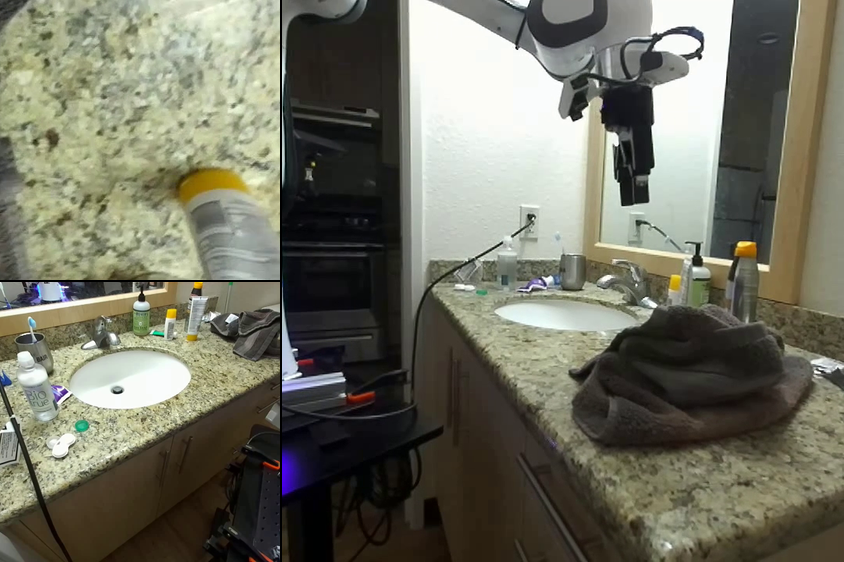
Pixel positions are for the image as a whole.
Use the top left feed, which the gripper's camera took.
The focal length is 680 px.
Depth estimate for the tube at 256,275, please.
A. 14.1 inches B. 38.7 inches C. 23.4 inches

A. 14.1 inches

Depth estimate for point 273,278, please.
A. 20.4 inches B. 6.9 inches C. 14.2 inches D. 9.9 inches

C. 14.2 inches

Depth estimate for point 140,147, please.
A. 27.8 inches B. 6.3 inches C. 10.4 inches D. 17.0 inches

D. 17.0 inches

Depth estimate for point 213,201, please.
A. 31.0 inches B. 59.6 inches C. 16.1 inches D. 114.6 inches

C. 16.1 inches

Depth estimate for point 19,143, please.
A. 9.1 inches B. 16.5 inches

B. 16.5 inches

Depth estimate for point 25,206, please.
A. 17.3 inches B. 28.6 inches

A. 17.3 inches

